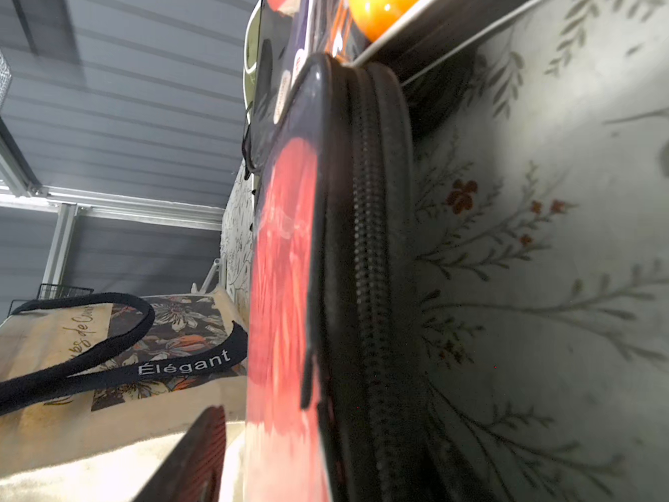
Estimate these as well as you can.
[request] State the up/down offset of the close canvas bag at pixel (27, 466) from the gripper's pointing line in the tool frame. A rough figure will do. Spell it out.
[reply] Down by fifteen centimetres
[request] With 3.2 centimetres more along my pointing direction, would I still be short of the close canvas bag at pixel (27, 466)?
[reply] Yep
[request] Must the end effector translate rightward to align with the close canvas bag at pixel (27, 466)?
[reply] Nope
